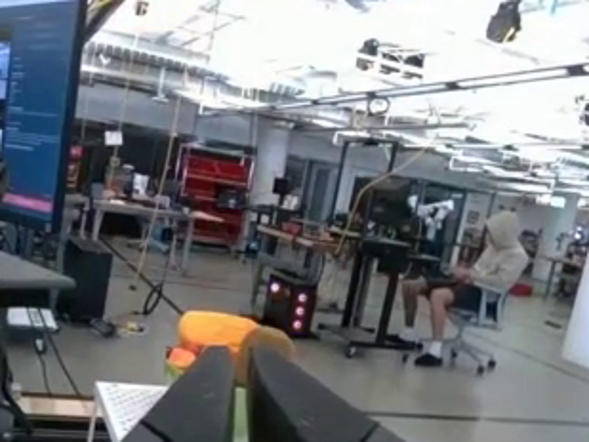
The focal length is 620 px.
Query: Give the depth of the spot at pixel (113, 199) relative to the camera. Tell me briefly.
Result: 5.03 metres, roughly.
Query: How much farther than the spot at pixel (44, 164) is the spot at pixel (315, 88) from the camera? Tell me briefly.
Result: Around 4.59 metres, I think.
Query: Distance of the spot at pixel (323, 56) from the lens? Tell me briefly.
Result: It's about 5.47 metres away.
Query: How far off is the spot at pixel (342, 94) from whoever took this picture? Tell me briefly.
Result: Somewhere near 5.62 metres.
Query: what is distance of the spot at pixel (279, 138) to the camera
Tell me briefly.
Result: 5.67 metres or so.
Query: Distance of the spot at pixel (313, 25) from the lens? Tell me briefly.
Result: Roughly 5.42 metres from the viewpoint.
